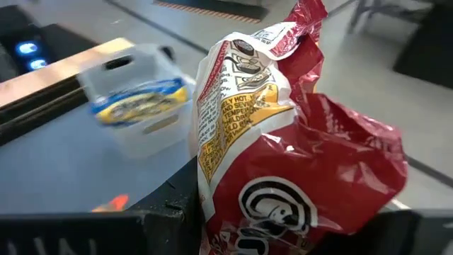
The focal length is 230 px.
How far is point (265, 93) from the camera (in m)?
0.076
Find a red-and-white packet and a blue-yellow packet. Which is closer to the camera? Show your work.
Red-and-white packet: at (243, 227), depth: about 6.9 cm
Blue-yellow packet: at (141, 106), depth: about 29.3 cm
Compare the depths: 6.9 < 29.3
Answer: red-and-white packet
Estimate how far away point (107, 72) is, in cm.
43.7
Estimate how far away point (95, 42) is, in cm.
210.4
